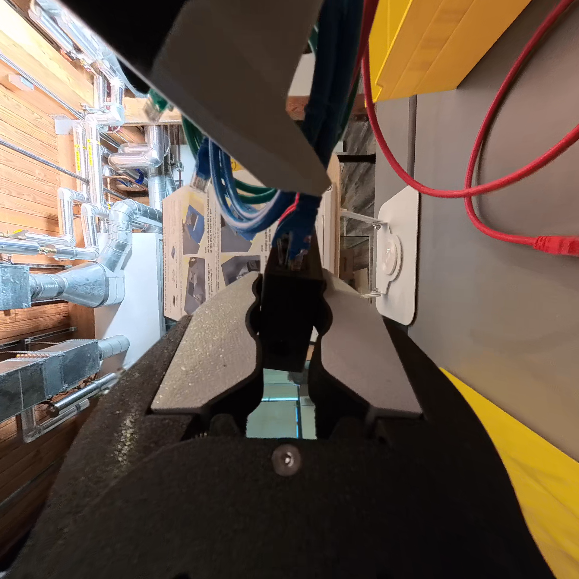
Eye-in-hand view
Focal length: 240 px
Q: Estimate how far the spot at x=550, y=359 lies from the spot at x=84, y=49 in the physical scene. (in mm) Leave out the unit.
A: 3388
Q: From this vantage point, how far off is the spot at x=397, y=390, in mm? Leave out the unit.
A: 68
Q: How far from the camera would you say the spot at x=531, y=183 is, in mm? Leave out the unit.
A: 196
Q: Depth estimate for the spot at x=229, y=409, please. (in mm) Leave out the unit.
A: 67
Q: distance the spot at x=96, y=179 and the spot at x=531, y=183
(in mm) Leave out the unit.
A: 3262
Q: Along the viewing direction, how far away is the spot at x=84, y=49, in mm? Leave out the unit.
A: 2046
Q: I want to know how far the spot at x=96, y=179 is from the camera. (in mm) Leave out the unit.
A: 2441
